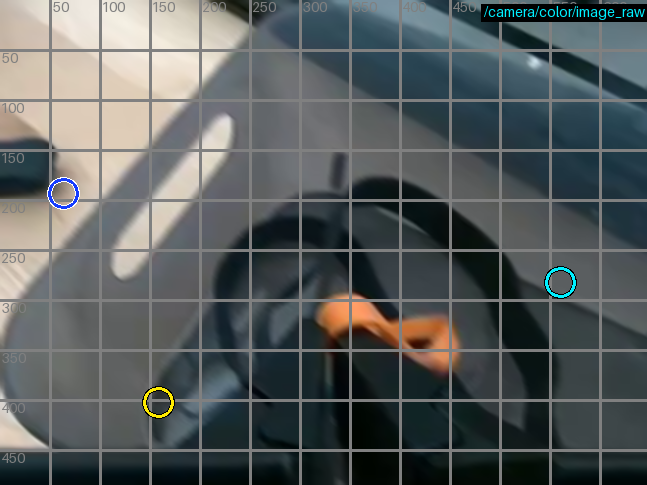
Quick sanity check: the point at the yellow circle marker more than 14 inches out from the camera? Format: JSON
{"answer": false}
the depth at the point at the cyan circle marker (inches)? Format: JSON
{"answer_in": 8.0}
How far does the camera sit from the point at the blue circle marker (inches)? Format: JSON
{"answer_in": 8.5}
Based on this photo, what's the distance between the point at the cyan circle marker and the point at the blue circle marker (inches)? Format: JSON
{"answer_in": 7.7}
